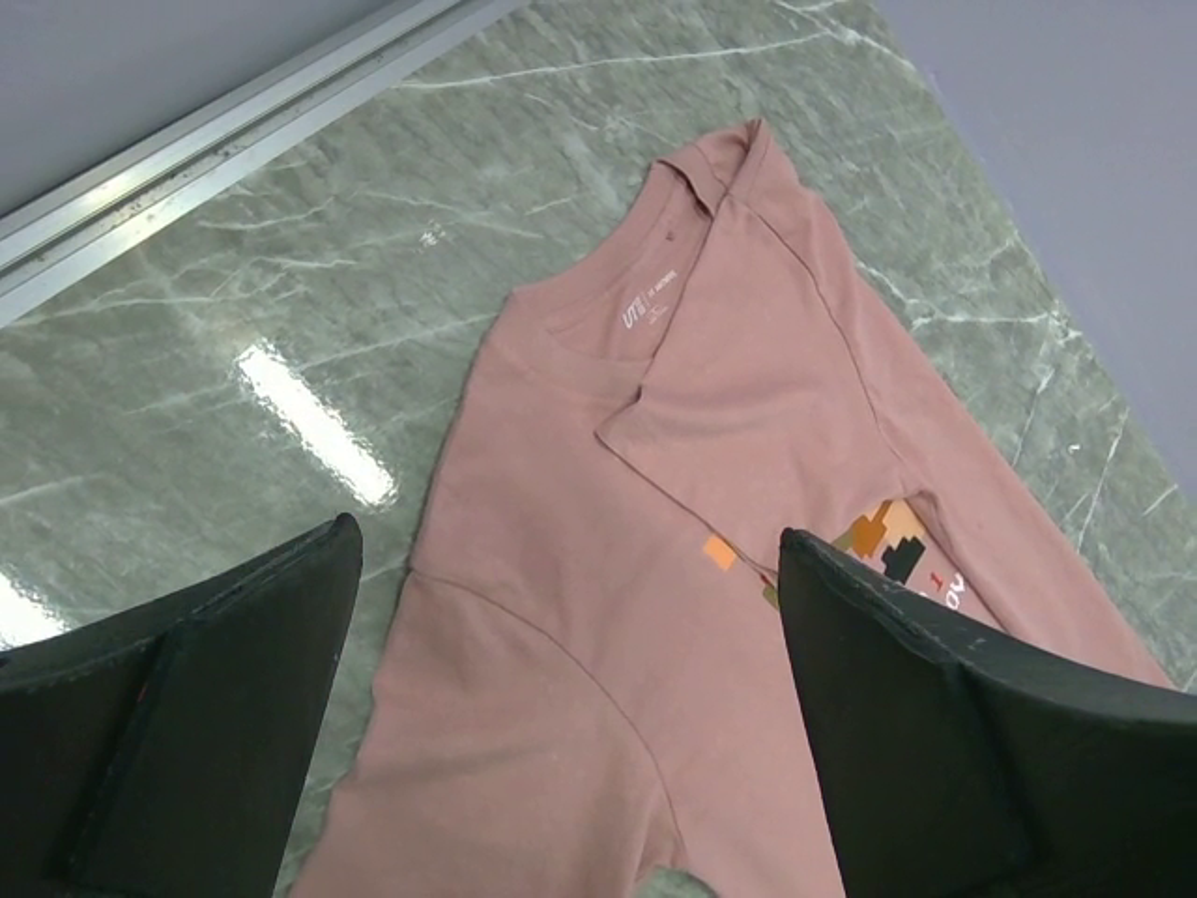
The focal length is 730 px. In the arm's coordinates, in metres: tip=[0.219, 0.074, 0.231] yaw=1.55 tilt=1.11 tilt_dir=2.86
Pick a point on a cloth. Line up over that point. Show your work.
Cloth: at (704, 391)
Spot straight below the gripper: (370, 555)
Gap right in the picture ≈ 0.183 m
Gap up in the picture ≈ 0.100 m
Picture right, in the arm's axes = (cos(yaw), sin(yaw)) = (cos(1.55), sin(1.55)) = (0.021, 1.000)
Picture up, in the arm's axes = (-sin(yaw), cos(yaw)) = (-1.000, 0.021)
Move = gap right × picture right + gap up × picture up = 0.183 × (0.021, 1.000) + 0.100 × (-1.000, 0.021) = (-0.096, 0.185) m
Target = tip + move = (0.219, 0.074) + (-0.096, 0.185) = (0.123, 0.259) m
Length of the move = √((-0.096)² + 0.185²) = 0.208 m
Lined up before the move (within 0.02 m)? 0.208 ≥ 0.02, so no
